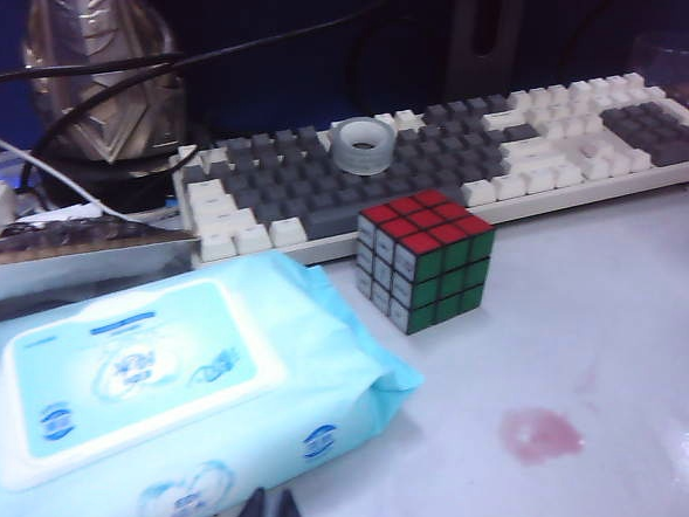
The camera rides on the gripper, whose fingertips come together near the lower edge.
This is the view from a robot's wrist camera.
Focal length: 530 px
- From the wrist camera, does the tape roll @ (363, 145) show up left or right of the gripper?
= right
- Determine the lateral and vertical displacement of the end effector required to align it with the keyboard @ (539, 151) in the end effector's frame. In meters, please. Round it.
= right by 0.17, then down by 0.03
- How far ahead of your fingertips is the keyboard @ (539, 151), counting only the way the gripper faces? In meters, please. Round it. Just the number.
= 0.35
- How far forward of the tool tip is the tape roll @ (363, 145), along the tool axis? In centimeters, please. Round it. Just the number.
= 35
